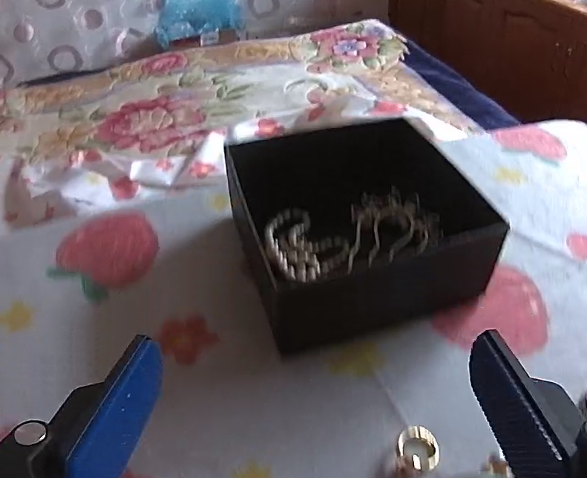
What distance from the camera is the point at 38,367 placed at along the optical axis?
225mm

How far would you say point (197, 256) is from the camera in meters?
0.29

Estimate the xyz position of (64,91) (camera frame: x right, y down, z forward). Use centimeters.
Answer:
(-67.3, -41.9, 116.1)

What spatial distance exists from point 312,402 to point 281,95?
99.5 cm

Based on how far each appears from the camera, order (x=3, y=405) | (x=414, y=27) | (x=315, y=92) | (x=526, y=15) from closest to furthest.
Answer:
(x=3, y=405) → (x=315, y=92) → (x=526, y=15) → (x=414, y=27)

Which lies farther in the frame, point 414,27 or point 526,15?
point 414,27

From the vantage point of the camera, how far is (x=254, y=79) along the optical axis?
117.7 cm

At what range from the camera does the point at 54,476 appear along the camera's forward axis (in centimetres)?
6.2

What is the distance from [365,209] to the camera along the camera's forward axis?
300 mm

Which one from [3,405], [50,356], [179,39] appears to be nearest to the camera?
[3,405]

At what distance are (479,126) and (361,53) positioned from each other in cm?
48.6

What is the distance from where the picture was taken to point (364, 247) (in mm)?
284

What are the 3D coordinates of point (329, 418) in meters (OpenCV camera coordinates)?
(0.016, 0.086, 0.206)

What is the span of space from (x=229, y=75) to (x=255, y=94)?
15.3 centimetres

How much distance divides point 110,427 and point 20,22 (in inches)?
82.45

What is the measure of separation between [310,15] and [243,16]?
32.3cm

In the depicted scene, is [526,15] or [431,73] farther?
[526,15]

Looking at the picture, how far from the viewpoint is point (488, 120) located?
3.286ft

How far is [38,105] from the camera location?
1103mm

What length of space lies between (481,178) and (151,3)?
1.89 meters

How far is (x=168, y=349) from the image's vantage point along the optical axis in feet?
0.78

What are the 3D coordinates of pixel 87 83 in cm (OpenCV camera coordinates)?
(-60.7, -44.4, 118.7)

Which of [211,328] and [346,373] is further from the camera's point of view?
[211,328]
